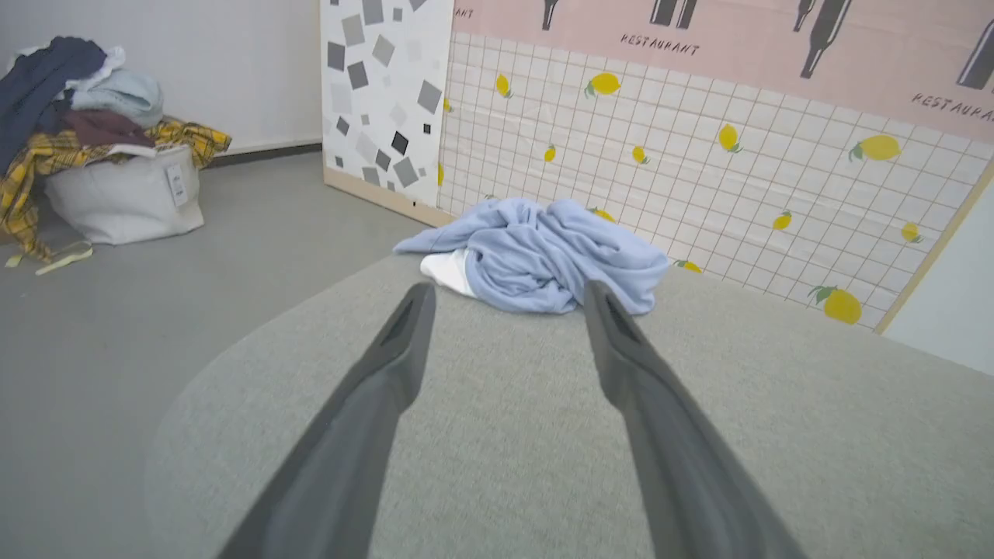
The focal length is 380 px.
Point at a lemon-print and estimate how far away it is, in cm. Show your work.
Position in the image: (843, 307)
Edge pixels: (811, 290), (861, 315)
Span in the image = sqrt((861 - 811)**2 + (315 - 290)**2) = 56 px
Physical span ~ 12.5 cm
Depth = focal length * physical span / span in the image = 380 * 12.5 / 56 = 84.8 cm
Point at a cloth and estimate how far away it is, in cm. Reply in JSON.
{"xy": [540, 251], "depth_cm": 36.5}
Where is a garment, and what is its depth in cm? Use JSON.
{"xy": [78, 53], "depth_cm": 85.6}
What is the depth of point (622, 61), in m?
0.909
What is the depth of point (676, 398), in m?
0.070
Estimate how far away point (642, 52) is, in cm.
88.2
